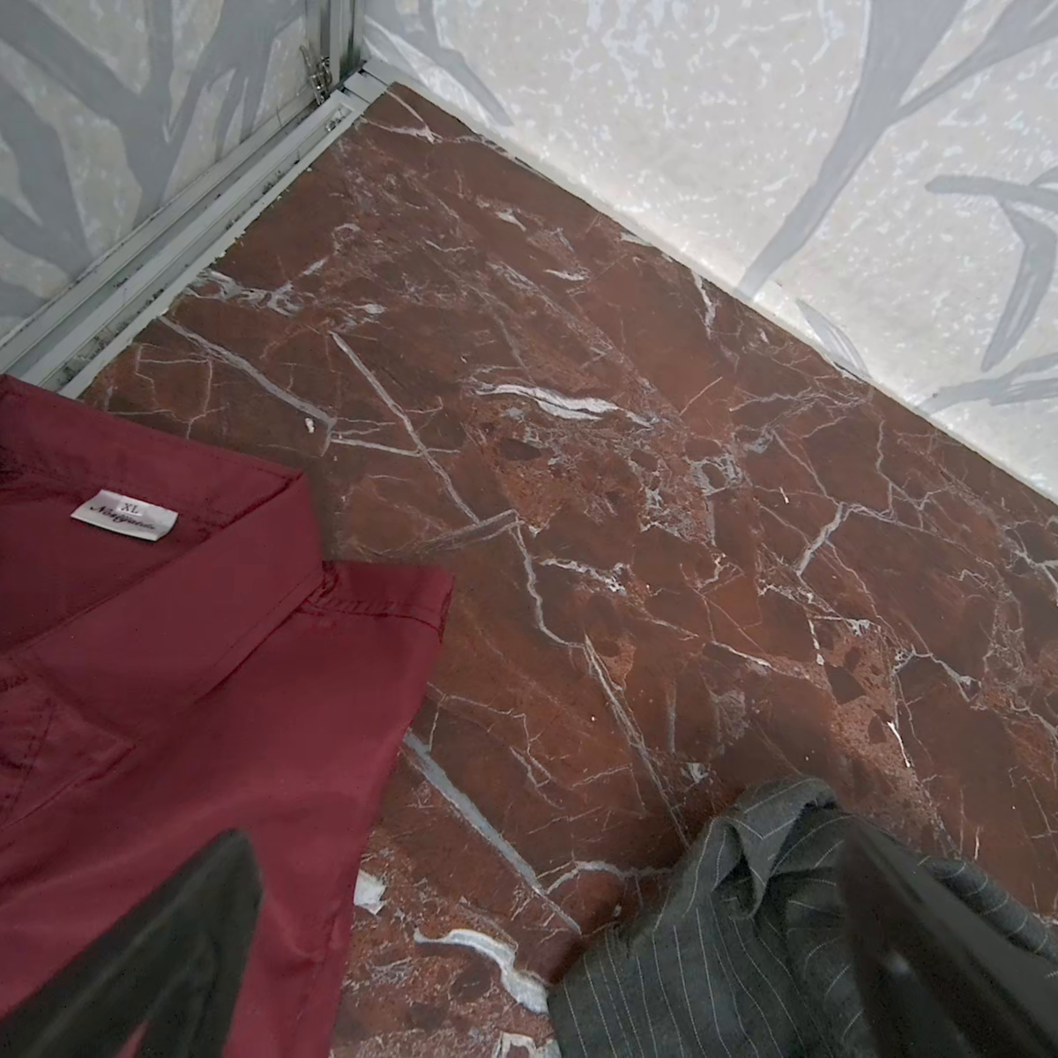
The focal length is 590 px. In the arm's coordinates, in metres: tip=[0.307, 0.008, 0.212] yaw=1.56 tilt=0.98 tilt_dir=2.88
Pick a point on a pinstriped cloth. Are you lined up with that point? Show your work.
Pinstriped cloth: pixel (729, 975)
Spot straight below the gripper: (383, 858)
Error right in the image ~ 0.167 m
Error up in the image ~ -0.048 m
Image right, in the arm's axes = (cos(yaw), sin(yaw)) = (cos(1.56), sin(1.56)) = (0.011, 1.000)
Image up, in the arm's axes = (-sin(yaw), cos(yaw)) = (-1.000, 0.011)
Move = error right * image right + error up * image up = 0.167 * (0.011, 1.000) + (-0.048) * (-1.000, 0.011) = (0.050, 0.166) m
New position = tip + move = (0.307, 0.008) + (0.050, 0.166) = (0.357, 0.174) m
Distance to move = sqrt(0.050**2 + 0.166**2) = 0.173 m
Lined up (within 0.02 m)? 0.173 >= 0.02, so no
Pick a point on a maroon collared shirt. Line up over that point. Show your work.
Maroon collared shirt: pixel (12, 696)
Spot straight below the gripper: (383, 858)
Error right in the image ~ -0.138 m
Error up in the image ~ 0.049 m
Image right, in the arm's axes = (cos(yaw), sin(yaw)) = (cos(1.56), sin(1.56)) = (0.011, 1.000)
Image up, in the arm's axes = (-sin(yaw), cos(yaw)) = (-1.000, 0.011)
Move = error right * image right + error up * image up = -0.138 * (0.011, 1.000) + 0.049 * (-1.000, 0.011) = (-0.051, -0.137) m
New position = tip + move = (0.307, 0.008) + (-0.051, -0.137) = (0.256, -0.129) m
Distance to move = sqrt((-0.051)**2 + (-0.137)**2) = 0.146 m
Already lined up (within 0.02 m)? 0.146 >= 0.02, so no
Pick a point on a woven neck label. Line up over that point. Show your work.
Woven neck label: pixel (112, 512)
Spot straight below the gripper: (383, 858)
Error right in the image ~ -0.131 m
Error up in the image ~ 0.124 m
Image right, in the arm's axes = (cos(yaw), sin(yaw)) = (cos(1.56), sin(1.56)) = (0.011, 1.000)
Image up, in the arm's axes = (-sin(yaw), cos(yaw)) = (-1.000, 0.011)
Move = error right * image right + error up * image up = -0.131 * (0.011, 1.000) + 0.124 * (-1.000, 0.011) = (-0.125, -0.130) m
New position = tip + move = (0.307, 0.008) + (-0.125, -0.130) = (0.182, -0.122) m
Distance to move = sqrt((-0.125)**2 + (-0.130)**2) = 0.180 m
Already lined up (within 0.02 m)? 0.180 >= 0.02, so no
